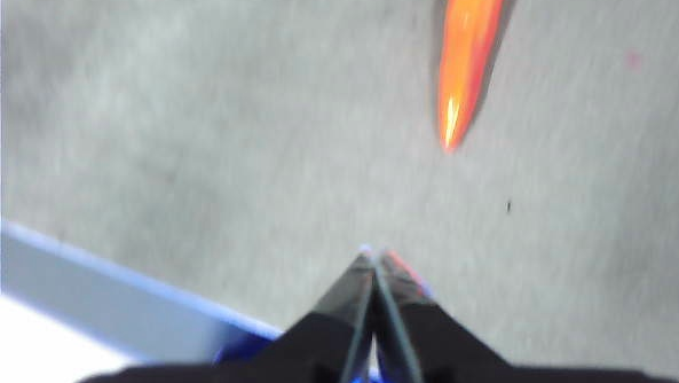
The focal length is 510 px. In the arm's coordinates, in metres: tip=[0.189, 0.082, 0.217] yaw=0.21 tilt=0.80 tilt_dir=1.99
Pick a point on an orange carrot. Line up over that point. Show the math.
Orange carrot: at (468, 24)
Going straight down, the gripper lands at: (443, 338)
Offset right in the image ≈ 0.030 m
Offset up in the image ≈ 0.198 m
Image right, in the arm's axes = (cos(yaw), sin(yaw)) = (cos(0.21), sin(0.21)) = (0.978, 0.208)
Image up, in the arm's axes = (-sin(yaw), cos(yaw)) = (-0.208, 0.978)
Move = offset right * image right + offset up * image up = 0.030 * (0.978, 0.208) + 0.198 * (-0.208, 0.978) = (-0.012, 0.200) m
Target = tip + move = (0.189, 0.082) + (-0.012, 0.200) = (0.177, 0.282) m
Distance to move = sqrt((-0.012)^2 + 0.200^2) = 0.200 m
Lined up before moving (within 0.02 m)? 0.200 >= 0.02, so no
